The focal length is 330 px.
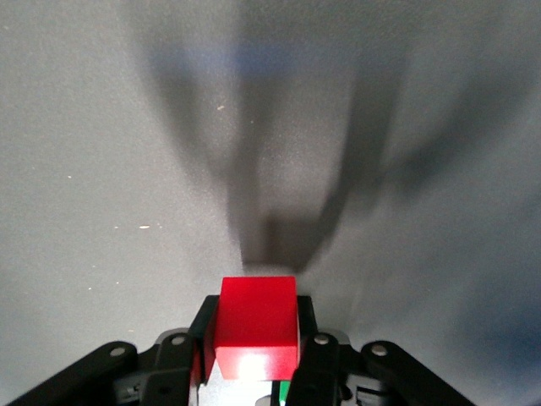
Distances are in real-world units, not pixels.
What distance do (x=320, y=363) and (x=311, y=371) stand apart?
0.40 inches

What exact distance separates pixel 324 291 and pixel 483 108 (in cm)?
12.3

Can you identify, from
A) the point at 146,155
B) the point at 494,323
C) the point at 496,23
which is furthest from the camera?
the point at 494,323

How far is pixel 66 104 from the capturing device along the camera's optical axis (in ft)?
0.403

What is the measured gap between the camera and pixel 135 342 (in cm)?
24.3

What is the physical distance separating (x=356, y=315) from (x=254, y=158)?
0.131 meters

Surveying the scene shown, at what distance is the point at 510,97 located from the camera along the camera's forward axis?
11.5cm

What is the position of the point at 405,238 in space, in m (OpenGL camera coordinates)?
(0.066, -0.017, -0.162)

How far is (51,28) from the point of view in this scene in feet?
0.348

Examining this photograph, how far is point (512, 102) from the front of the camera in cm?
11.6

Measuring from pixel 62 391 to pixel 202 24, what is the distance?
0.116 meters

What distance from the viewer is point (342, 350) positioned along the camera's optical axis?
116mm

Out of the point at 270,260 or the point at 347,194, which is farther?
the point at 270,260

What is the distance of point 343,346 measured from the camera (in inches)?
4.73

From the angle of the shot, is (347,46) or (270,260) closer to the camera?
(347,46)

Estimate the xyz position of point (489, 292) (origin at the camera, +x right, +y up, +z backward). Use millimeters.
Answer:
(126, -51, -188)

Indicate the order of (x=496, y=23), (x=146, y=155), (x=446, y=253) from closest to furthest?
1. (x=496, y=23)
2. (x=146, y=155)
3. (x=446, y=253)

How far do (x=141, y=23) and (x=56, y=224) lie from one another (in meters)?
0.114

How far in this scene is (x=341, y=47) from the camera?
0.107 metres

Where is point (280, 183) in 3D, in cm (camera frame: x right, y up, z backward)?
(0.3, 0.9, -14.3)

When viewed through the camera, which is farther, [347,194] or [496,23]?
[347,194]

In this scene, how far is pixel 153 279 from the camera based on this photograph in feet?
0.627

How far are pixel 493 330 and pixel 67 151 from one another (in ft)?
0.876
